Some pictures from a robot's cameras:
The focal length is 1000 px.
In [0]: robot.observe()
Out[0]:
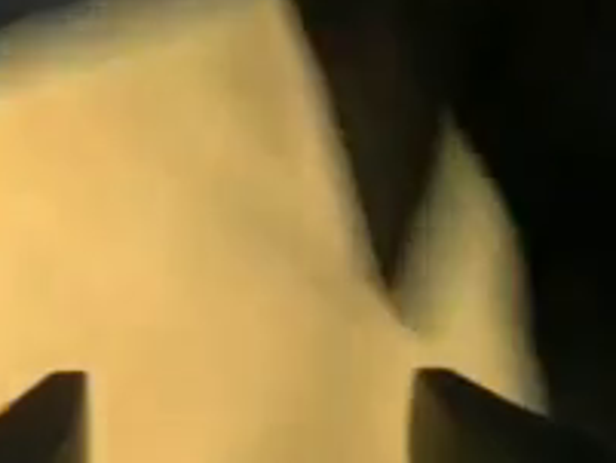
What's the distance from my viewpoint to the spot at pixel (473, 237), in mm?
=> around 187 mm
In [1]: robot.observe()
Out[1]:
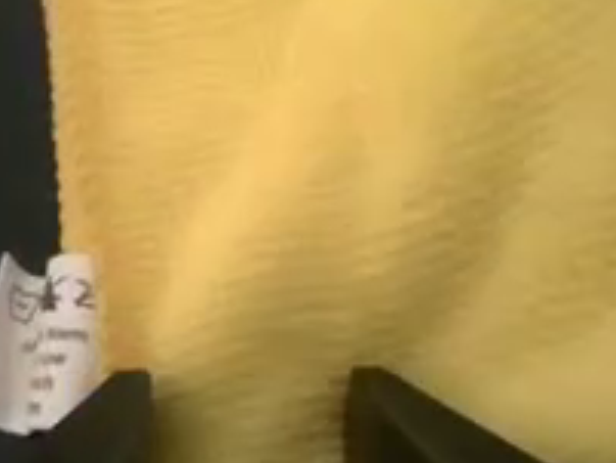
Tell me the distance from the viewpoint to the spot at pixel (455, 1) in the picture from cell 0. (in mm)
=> around 155 mm
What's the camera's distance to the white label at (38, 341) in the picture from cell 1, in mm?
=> around 116 mm
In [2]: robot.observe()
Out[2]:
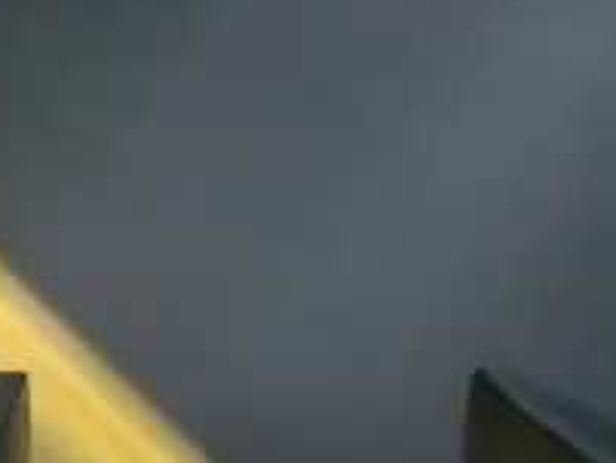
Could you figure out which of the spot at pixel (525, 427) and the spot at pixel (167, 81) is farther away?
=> the spot at pixel (167, 81)
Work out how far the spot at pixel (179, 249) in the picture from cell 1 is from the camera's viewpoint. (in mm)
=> around 118 mm
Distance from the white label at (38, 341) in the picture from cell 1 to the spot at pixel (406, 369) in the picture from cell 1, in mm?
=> around 43 mm
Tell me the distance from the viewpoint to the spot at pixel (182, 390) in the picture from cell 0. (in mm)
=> around 181 mm
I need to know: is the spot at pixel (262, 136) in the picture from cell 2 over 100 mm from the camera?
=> yes
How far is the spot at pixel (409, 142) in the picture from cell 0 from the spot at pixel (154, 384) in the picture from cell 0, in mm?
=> around 65 mm
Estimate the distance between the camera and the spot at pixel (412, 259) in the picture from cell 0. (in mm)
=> around 173 mm
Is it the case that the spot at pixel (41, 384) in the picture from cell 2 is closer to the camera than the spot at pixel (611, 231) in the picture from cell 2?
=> yes
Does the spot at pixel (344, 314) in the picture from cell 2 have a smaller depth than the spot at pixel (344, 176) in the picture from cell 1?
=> no
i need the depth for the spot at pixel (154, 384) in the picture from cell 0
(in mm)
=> around 182 mm
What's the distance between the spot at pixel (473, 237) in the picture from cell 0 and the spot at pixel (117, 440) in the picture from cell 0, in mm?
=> around 75 mm
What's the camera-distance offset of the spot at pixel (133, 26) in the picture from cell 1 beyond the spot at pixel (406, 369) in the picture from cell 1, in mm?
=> around 23 mm
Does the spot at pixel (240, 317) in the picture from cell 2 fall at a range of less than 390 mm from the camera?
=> yes
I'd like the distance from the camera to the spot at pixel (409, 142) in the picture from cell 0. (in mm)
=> around 159 mm
